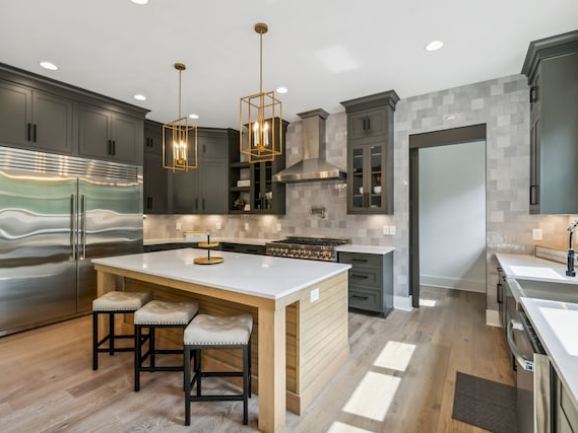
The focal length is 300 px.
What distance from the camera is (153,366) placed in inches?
94.7

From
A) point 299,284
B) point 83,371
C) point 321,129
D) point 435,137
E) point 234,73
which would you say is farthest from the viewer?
point 321,129

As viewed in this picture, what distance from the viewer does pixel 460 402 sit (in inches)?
83.4

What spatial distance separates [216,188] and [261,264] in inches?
127

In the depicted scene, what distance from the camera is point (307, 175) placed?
4.41 m

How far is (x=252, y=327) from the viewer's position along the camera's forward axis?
7.11 feet

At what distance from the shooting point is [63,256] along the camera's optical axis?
3.51m

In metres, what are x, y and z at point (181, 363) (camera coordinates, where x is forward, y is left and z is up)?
(2.64, 0.94, -1.29)

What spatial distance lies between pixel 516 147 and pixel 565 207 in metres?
1.02

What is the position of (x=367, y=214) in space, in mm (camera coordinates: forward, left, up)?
(4276, -1088, 27)

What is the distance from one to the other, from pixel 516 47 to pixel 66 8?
12.6 ft

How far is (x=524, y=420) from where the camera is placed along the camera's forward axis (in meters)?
1.47

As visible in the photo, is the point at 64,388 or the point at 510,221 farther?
the point at 510,221

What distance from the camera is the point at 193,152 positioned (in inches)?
214

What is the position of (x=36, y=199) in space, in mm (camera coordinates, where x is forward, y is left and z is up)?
(3282, 2791, 190)

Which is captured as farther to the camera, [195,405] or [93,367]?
[93,367]

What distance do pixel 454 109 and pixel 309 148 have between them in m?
1.97

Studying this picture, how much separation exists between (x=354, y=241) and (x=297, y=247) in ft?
2.89

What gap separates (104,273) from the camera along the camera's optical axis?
2.97m

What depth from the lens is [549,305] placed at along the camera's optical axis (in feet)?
5.15

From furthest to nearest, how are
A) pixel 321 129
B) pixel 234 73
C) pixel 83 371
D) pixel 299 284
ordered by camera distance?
pixel 321 129
pixel 234 73
pixel 83 371
pixel 299 284

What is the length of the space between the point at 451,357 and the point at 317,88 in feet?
10.6

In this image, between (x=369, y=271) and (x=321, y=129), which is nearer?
(x=369, y=271)
